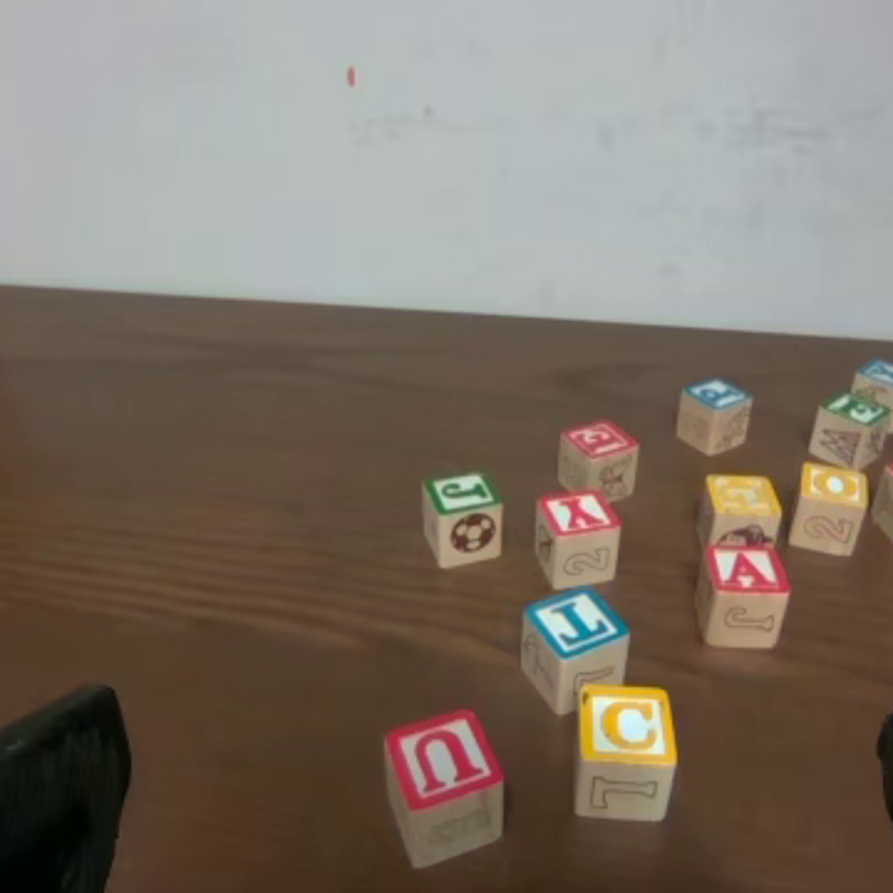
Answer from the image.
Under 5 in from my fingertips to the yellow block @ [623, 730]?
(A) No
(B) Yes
A
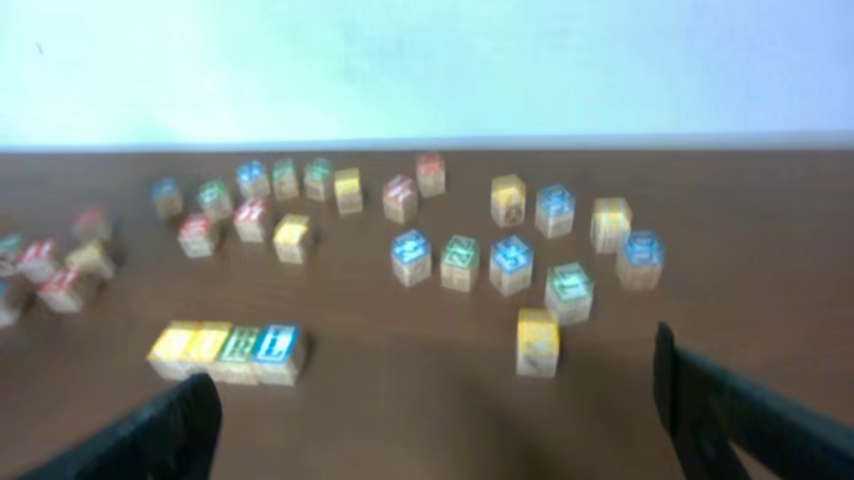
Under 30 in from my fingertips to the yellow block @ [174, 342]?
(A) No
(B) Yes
B
